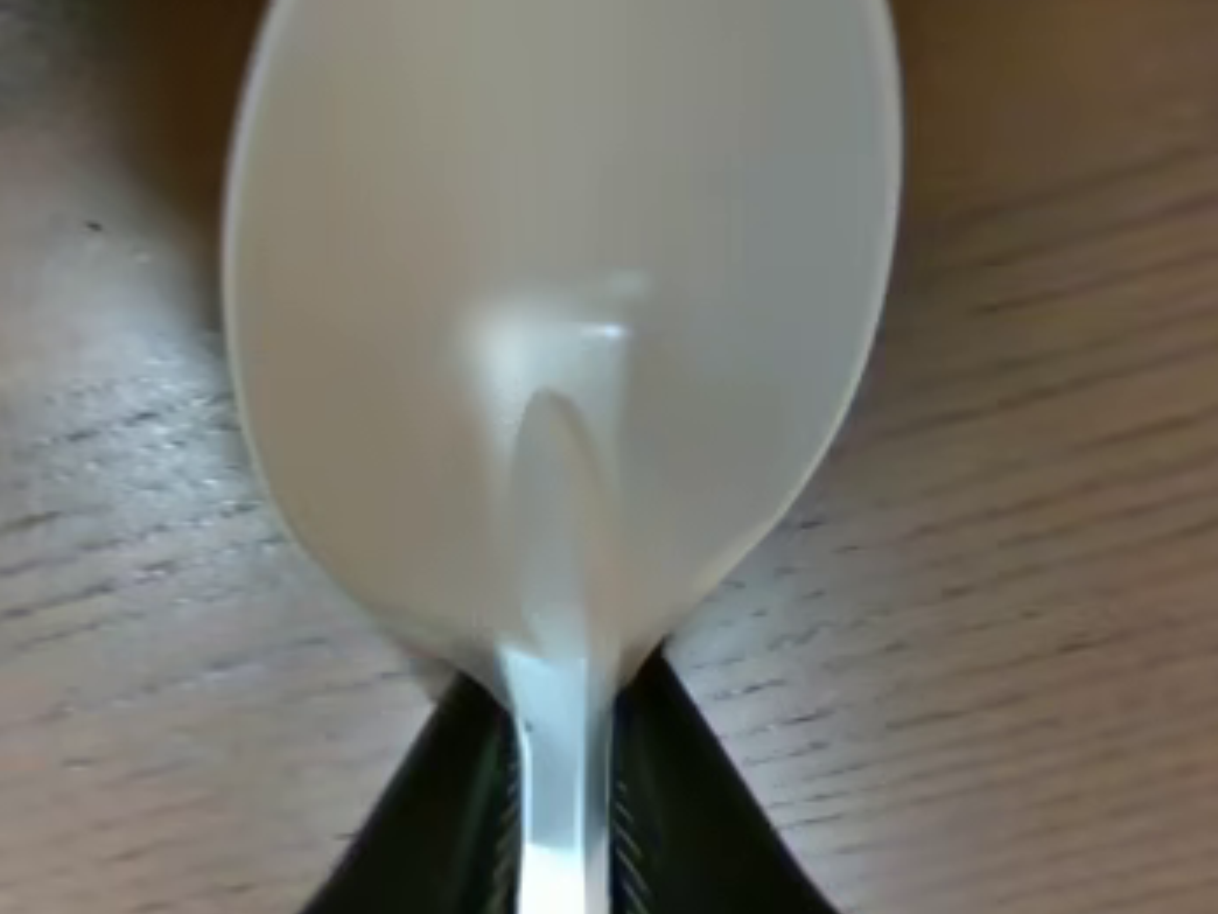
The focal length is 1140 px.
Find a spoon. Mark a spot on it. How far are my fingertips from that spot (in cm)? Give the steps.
Where the fingertips would meet: at (536, 748), depth ≈ 9.5 cm
Spoon: at (561, 215), depth ≈ 7.0 cm
Ahead = object depth - fingertip depth = 7.0 - 9.5 = -2.5 cm
Right of the fingertips ≈ 0.2 cm
Down from the fingertips ≈ -4.2 cm
Straight-line distance = √(ahead² + right² + down²) = √((-2.5)² + 0.2² + (-4.2)²) = 4.9 cm
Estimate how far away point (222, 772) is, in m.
0.096
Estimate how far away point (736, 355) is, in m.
0.075
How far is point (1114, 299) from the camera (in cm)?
7.4
